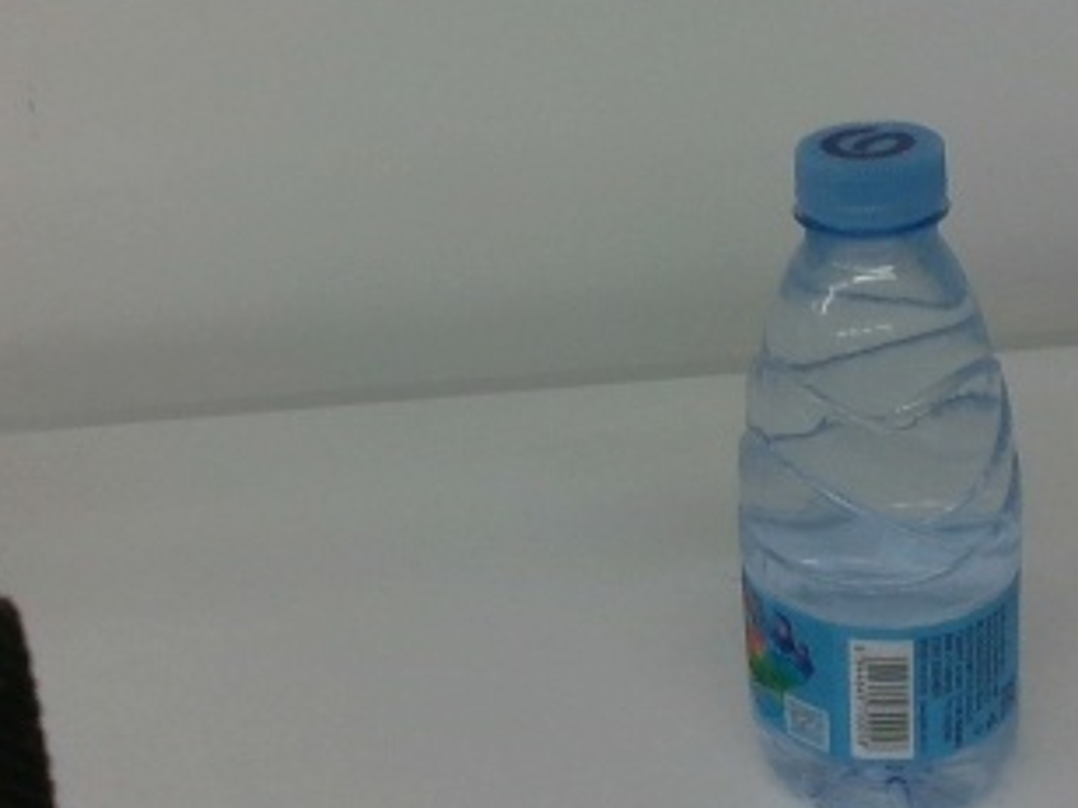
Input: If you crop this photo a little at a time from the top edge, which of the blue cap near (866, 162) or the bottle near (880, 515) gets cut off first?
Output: the blue cap
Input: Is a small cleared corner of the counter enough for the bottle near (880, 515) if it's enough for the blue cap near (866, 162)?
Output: no
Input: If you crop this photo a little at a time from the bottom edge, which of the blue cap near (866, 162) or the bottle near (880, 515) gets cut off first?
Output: the bottle
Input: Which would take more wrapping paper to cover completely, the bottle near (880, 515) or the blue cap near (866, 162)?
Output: the bottle
